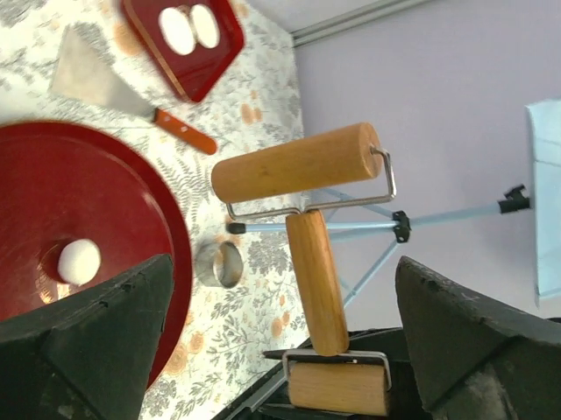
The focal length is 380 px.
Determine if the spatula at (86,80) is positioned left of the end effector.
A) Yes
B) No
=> A
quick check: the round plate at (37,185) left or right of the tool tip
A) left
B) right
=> A
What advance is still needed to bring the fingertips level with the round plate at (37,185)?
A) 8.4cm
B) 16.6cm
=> B
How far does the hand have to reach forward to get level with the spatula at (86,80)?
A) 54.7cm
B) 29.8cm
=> B
